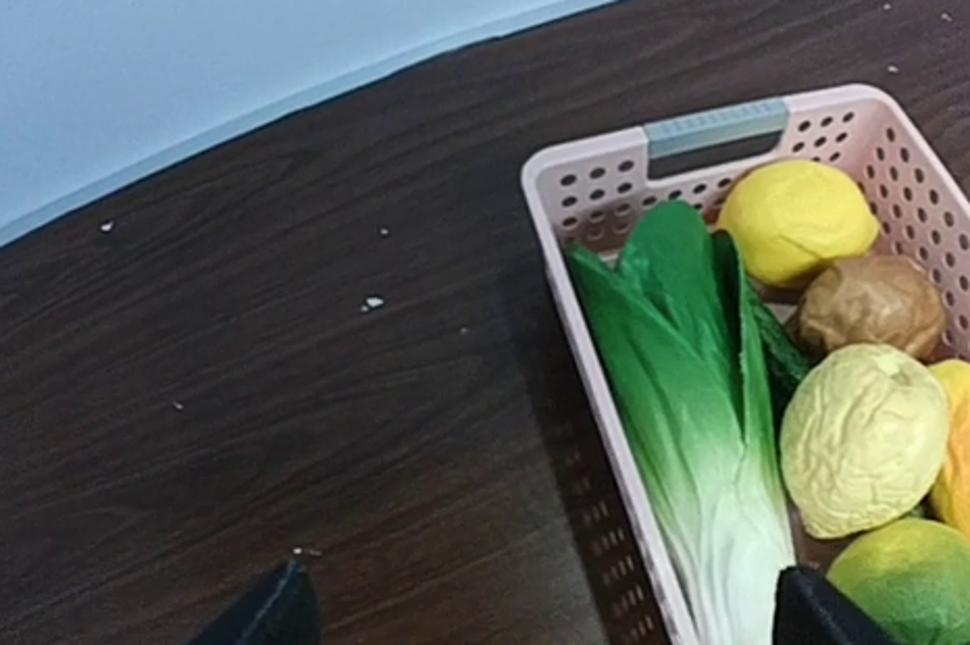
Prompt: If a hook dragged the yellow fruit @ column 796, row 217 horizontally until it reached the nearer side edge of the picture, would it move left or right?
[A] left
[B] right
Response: [B] right

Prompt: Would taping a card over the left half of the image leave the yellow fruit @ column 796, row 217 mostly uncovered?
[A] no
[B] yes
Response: [B] yes

